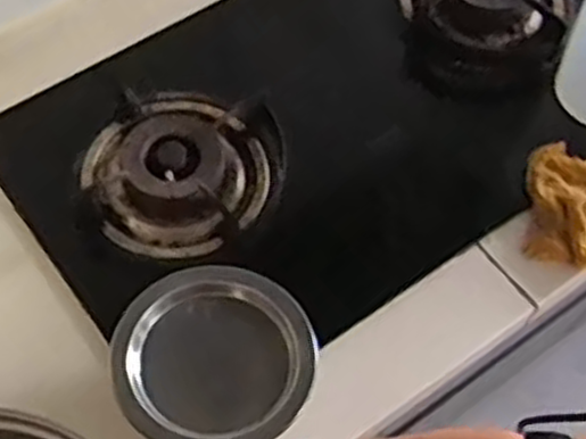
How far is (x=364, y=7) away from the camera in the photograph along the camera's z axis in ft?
3.12

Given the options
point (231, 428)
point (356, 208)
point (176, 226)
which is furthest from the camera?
point (356, 208)

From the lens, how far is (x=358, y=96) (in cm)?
88.8

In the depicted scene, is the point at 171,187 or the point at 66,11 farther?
the point at 66,11

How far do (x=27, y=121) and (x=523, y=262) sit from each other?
0.54 m

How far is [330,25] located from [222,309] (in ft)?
1.17

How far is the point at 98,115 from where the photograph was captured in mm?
939

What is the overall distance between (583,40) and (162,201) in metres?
0.43

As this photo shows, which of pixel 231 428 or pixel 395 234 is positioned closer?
pixel 231 428

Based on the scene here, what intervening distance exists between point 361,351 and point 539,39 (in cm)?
39.1

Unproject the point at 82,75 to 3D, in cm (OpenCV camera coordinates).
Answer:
(-22.9, -15.5, 93.1)

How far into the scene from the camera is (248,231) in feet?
2.56

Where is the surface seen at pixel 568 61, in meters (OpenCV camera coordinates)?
(0.279, -0.158, 0.874)

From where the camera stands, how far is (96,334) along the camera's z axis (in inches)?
30.34

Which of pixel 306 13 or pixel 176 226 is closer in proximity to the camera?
pixel 176 226

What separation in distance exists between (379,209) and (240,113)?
174 millimetres

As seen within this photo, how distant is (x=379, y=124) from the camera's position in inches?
34.61

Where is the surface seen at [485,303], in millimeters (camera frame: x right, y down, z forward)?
(184, 81, 802)

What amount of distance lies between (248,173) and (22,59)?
274 mm

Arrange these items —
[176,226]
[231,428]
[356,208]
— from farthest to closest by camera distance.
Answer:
[356,208], [176,226], [231,428]

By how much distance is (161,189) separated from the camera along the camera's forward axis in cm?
80.9

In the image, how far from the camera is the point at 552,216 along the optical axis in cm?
81.3

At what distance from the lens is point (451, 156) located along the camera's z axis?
870 mm
